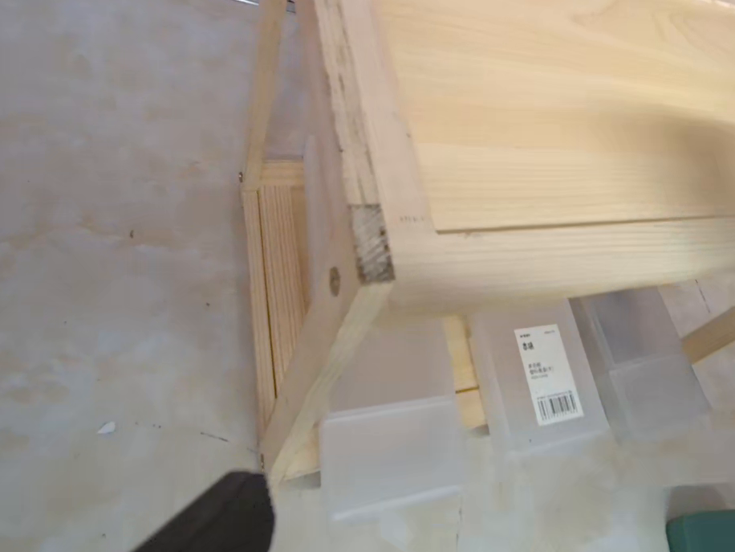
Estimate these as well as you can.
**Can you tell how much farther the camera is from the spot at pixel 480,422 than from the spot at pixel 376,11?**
15.8 cm

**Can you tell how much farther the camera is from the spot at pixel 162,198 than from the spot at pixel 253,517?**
26.7 cm

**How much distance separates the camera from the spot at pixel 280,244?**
36.8 cm

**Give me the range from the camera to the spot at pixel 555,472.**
36.1 cm

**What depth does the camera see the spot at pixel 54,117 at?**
38.9 cm

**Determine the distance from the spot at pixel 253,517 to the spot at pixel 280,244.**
26.3 cm

